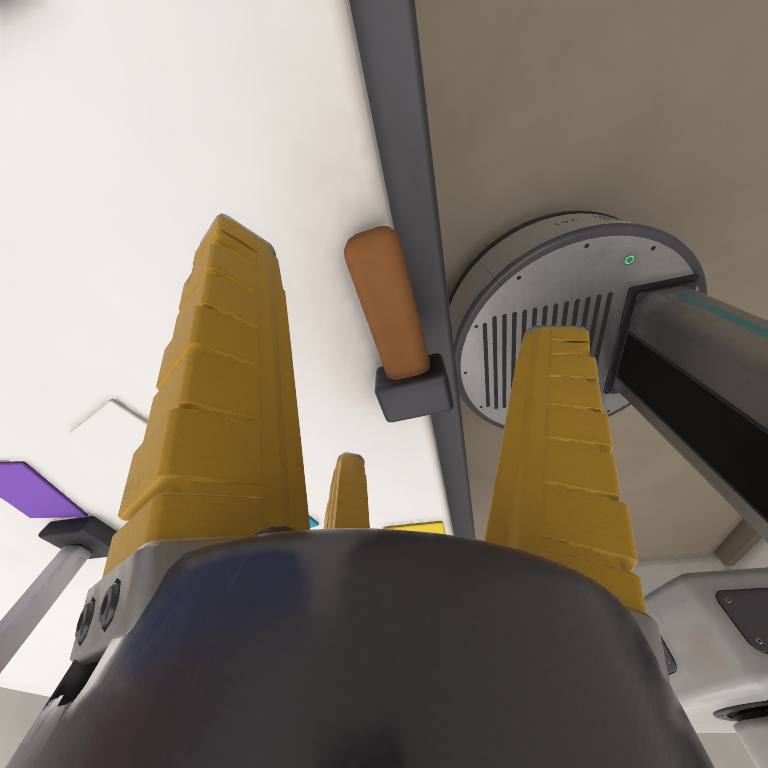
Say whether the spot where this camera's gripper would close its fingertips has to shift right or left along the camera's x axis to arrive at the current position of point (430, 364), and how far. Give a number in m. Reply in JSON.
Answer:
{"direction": "right", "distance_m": 0.029}

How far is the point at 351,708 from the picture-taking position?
0.021 m

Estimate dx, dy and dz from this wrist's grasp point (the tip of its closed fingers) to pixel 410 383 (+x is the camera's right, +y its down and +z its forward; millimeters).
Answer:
(16, 7, 39)

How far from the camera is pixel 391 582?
0.089 feet

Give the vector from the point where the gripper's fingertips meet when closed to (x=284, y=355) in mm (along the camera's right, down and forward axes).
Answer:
(-25, 1, -60)

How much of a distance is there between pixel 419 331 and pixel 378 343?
0.024m

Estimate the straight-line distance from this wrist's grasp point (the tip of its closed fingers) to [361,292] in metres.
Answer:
0.042

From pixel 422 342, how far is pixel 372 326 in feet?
0.098

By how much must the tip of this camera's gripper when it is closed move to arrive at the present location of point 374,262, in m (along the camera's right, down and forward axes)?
(-0.004, -0.049, 0.004)

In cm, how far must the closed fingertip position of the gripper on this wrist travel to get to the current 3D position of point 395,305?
3.6

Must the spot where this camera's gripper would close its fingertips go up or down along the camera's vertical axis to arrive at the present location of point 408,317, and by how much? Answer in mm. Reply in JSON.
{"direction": "up", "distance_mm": 27}

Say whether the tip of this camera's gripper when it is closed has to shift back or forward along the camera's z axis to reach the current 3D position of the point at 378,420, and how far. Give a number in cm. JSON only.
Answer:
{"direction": "forward", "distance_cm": 9.4}

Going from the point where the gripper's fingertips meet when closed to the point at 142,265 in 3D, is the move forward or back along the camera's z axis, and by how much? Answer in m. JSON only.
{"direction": "forward", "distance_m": 0.028}

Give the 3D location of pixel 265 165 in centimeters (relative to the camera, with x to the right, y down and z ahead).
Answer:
(-5.4, -10.0, 13.6)

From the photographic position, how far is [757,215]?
2.503 ft

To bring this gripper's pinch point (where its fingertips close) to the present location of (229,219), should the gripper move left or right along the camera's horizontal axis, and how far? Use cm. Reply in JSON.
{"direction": "left", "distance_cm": 4.7}

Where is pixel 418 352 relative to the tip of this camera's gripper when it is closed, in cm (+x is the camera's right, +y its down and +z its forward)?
(2.0, -1.0, 3.3)

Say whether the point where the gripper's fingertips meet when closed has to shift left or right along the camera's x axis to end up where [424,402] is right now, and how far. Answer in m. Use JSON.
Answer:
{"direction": "right", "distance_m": 0.025}

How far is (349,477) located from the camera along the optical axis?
14.3 cm

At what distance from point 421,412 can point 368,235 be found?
0.341ft
